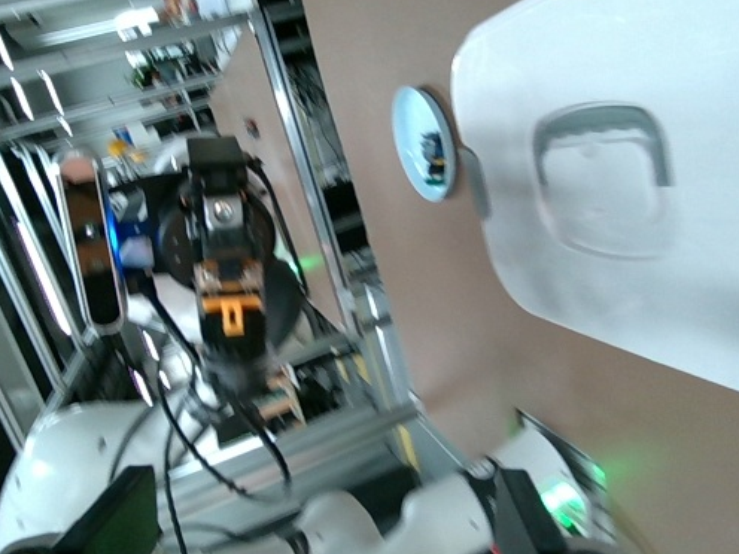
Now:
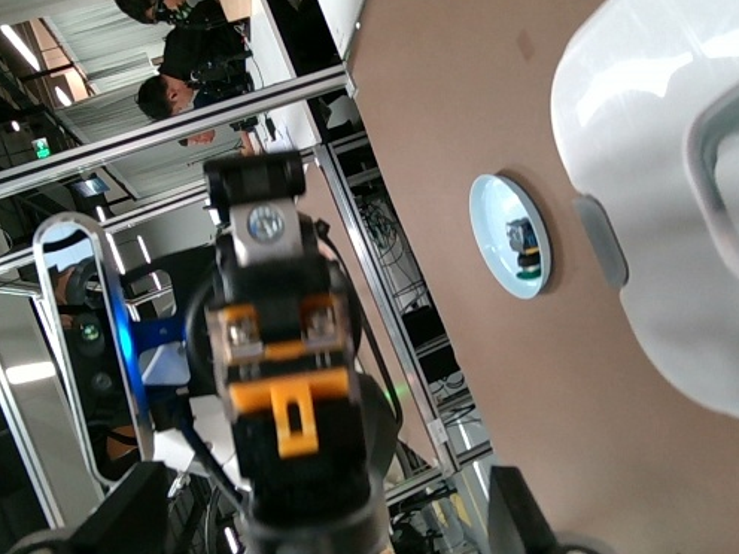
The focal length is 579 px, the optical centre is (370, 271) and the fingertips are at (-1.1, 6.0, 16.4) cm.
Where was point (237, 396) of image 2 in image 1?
[206, 305]
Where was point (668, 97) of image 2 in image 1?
[522, 102]
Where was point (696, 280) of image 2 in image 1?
[526, 226]
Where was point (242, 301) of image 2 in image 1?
[210, 258]
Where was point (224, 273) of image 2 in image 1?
[199, 236]
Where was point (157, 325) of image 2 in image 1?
[131, 225]
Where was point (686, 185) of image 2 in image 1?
[526, 163]
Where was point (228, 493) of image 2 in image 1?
[181, 345]
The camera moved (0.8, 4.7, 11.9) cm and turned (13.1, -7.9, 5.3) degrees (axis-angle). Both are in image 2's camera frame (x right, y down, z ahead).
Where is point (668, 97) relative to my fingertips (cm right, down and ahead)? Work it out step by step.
Match in image 1: (522, 102)
Lens distortion: small
Corrected for the turn = (522, 102) rotated by (-13.1, 7.9, -5.3) degrees = (592, 218)
Parallax in y = 218 − 97 = 121 px
Pixels from centre = 218 − 271 = -53 px
Depth = (focal length × move down − pixels from centre × move ahead) ÷ parallax = (579 × 4.7 − (-53) × 11.9) ÷ 121 = (2721.3 − (-630.7)) ÷ 121 = 3352 ÷ 121 = 27.7 cm
Right of the camera ≈ 14.4 cm
Down from the camera ≈ -8.4 cm
Offset = (right, down, depth) − fingertips = (14.4, -8.4, 27.7) − (-1.1, 6.0, 16.4) = (15.5, -14.4, 11.3) cm
If I closed now, would that point be between the fingertips? no
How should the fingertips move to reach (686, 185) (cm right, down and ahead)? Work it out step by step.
Match in image 1: (526, 163)
Lens distortion: small
Corrected for the turn = (526, 163) rotated by (-13.1, 7.9, -5.3) degrees = (607, 277)
Parallax in y = 277 − 185 = 92 px
Pixels from centre = 277 − 271 = 6 px
Depth = (focal length × move down − pixels from centre × move ahead) ÷ parallax = (579 × 4.7 − 6 × 11.9) ÷ 92 = (2721.3 − 71.4) ÷ 92 = 2649.9 ÷ 92 = 28.8 cm
Right of the camera ≈ 15.9 cm
Down from the camera ≈ -4.4 cm
Offset = (right, down, depth) − fingertips = (15.9, -4.4, 28.8) − (-1.1, 6.0, 16.4) = (17.0, -10.4, 12.4) cm
If I closed now, would that point be between the fingertips? no
